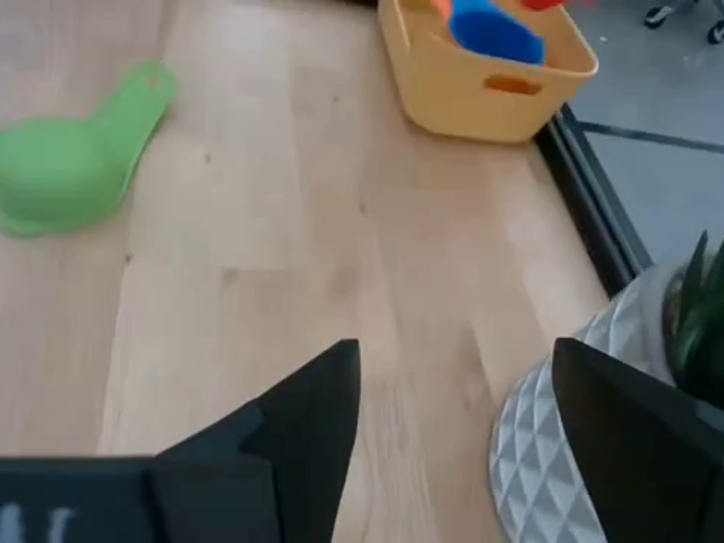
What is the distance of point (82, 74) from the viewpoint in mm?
327

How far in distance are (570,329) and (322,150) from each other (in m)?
0.20

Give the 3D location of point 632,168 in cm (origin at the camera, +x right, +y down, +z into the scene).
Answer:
(114.4, -43.7, 195.9)

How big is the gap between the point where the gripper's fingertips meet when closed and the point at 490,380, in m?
0.17

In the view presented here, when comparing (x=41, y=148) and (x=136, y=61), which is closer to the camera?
(x=41, y=148)

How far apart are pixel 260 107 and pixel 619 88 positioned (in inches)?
100.00

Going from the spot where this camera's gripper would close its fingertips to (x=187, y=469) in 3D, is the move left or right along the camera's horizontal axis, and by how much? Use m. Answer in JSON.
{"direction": "left", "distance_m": 0.035}

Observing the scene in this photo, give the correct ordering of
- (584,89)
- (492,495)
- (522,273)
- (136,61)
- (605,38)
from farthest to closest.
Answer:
(605,38) → (584,89) → (136,61) → (522,273) → (492,495)

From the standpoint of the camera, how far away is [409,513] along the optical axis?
217 millimetres

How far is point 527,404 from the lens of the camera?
8.39 inches

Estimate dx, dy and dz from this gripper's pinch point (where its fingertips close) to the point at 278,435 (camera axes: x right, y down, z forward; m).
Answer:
(-0.032, 0.002, -0.043)

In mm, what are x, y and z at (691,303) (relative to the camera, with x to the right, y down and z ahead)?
(105, 10, 145)

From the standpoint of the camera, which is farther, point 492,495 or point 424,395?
point 424,395

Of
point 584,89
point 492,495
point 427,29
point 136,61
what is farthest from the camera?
point 584,89

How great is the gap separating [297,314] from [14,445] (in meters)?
0.13

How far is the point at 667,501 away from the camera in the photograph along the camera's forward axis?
6.3 cm

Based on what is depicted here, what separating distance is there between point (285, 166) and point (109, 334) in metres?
0.15

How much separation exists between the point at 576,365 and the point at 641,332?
0.08 meters

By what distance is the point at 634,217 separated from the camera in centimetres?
176.3

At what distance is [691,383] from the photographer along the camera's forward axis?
0.14 metres

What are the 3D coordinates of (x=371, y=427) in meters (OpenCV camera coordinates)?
(0.005, 0.076, 0.236)

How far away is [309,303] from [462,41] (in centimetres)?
24.2

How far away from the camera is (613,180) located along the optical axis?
1872mm

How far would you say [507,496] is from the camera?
0.21 meters

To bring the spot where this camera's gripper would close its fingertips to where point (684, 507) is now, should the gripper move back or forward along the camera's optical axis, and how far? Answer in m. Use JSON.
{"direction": "back", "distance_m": 0.048}

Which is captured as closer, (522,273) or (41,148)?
(41,148)

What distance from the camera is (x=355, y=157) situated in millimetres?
342
